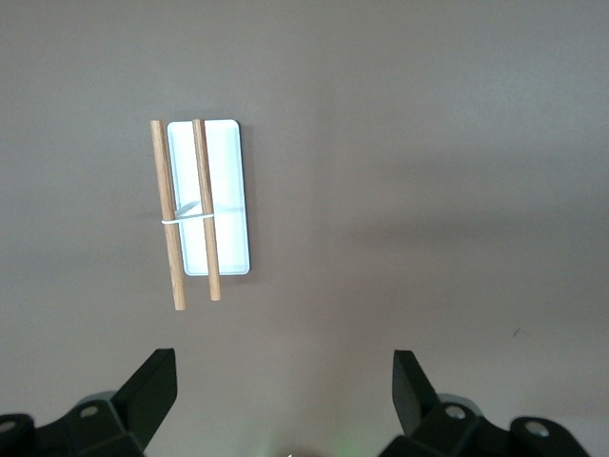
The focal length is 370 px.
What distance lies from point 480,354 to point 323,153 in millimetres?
439

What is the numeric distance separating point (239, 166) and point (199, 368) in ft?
1.202

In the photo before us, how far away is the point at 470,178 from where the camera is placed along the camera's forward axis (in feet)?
1.855

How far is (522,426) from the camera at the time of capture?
98 mm

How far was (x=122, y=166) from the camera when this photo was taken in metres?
0.570

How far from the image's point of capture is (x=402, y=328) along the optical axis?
62.8cm

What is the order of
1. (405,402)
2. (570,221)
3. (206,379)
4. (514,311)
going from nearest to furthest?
(405,402), (570,221), (514,311), (206,379)

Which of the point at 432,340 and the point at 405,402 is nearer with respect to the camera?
the point at 405,402

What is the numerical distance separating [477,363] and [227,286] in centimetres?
45.3

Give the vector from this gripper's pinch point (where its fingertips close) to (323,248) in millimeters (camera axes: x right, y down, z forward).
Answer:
(36, -36, 432)

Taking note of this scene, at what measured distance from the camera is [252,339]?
0.637 meters

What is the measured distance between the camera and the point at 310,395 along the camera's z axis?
66.2cm

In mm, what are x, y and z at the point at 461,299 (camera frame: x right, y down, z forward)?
(258, 112, 613)

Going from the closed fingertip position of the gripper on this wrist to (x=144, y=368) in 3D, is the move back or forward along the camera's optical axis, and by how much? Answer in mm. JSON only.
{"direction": "back", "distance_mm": 34}

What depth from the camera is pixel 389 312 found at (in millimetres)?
621

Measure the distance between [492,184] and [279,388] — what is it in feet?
1.634

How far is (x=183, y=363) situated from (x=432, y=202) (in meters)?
0.506

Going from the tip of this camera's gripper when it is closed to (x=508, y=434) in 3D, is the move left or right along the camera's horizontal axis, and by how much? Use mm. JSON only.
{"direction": "right", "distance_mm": 66}

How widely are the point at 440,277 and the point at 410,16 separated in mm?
395

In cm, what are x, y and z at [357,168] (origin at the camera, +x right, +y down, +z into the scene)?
(7.6, -9.7, 56.5)

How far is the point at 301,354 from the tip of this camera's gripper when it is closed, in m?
0.502

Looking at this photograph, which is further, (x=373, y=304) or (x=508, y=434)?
(x=373, y=304)

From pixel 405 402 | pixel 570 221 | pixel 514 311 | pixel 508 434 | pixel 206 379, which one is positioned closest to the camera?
pixel 508 434

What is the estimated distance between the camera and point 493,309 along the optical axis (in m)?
0.617

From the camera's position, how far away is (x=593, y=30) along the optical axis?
0.514 metres

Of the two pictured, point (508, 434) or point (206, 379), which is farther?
point (206, 379)

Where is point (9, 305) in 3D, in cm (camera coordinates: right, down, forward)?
(-51.1, 12.5, 62.8)
